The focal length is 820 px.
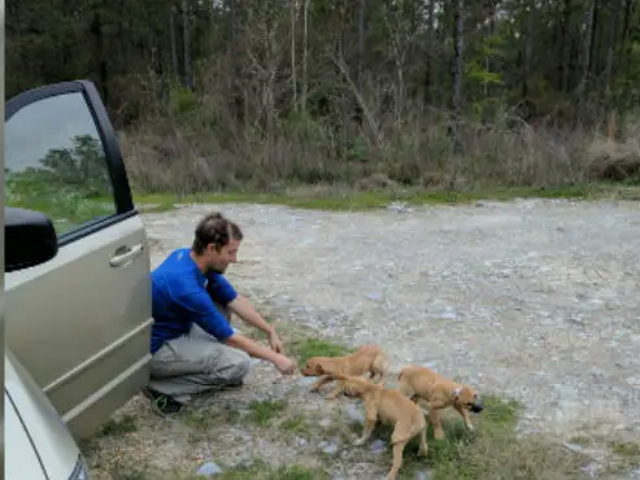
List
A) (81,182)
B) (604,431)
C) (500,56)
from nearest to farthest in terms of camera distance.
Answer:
(81,182), (604,431), (500,56)

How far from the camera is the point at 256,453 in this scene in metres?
3.61

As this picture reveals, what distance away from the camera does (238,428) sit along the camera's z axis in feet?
12.6

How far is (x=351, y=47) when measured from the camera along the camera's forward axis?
658 inches

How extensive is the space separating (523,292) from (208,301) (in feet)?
10.1

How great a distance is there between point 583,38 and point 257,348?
21.0 meters

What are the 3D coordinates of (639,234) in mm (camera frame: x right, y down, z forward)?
(3135, -57, 7988)

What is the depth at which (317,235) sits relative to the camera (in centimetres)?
812

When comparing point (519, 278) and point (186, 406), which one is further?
point (519, 278)

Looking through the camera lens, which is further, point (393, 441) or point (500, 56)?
point (500, 56)

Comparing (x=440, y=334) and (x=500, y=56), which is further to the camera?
(x=500, y=56)

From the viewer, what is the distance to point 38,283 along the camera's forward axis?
2.63m

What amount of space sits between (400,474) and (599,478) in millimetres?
819

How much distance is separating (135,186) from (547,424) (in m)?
8.58

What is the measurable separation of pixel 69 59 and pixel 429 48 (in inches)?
336

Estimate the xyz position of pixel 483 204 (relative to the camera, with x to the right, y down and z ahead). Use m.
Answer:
(1.98, -0.43, 9.92)

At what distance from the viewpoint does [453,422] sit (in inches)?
149

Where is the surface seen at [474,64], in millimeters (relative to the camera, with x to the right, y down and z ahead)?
(3395, -3865, 17969)

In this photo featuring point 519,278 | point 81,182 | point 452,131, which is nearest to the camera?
point 81,182

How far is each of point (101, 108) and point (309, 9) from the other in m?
11.3

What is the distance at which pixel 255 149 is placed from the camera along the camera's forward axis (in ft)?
40.6

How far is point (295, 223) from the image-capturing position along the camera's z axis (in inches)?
343

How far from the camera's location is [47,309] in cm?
268
